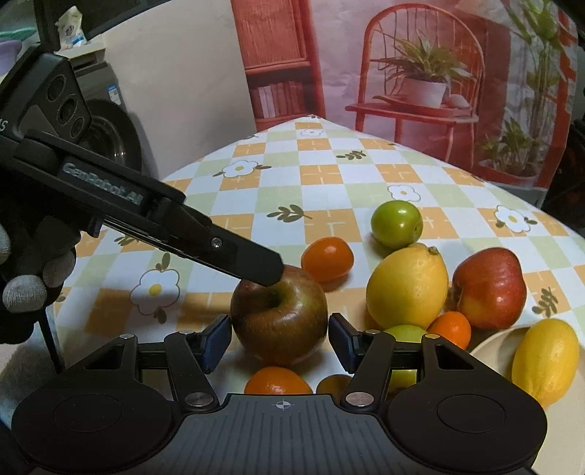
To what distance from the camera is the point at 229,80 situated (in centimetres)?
90.3

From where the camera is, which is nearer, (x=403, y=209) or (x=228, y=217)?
(x=403, y=209)

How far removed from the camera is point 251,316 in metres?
0.133

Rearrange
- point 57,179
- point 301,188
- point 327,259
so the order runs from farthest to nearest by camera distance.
point 301,188, point 327,259, point 57,179

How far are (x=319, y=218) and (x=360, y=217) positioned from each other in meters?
0.044

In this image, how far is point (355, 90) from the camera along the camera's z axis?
2.149 ft

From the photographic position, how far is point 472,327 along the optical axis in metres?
0.159

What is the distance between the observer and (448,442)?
3.6 centimetres

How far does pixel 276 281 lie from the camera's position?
0.431 feet

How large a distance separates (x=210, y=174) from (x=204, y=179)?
1.3 cm

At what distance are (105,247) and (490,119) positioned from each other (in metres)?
1.074

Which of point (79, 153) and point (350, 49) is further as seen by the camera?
point (350, 49)

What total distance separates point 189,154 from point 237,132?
0.265 metres

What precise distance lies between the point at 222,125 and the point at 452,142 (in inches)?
35.22

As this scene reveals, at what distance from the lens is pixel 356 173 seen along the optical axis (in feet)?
1.143

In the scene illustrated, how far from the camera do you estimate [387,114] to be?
69.6 cm

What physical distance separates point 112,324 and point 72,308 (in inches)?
2.95

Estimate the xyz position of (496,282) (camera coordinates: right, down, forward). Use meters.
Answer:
(0.143, 0.018, 0.137)

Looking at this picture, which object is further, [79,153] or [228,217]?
[228,217]

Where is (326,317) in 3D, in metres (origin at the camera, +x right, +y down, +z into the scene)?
(0.025, 0.033, 0.140)

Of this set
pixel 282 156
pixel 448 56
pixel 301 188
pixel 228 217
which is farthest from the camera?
pixel 448 56

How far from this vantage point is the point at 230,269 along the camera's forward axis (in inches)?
5.02

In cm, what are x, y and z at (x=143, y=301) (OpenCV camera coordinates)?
(-13.0, 4.4, 23.6)
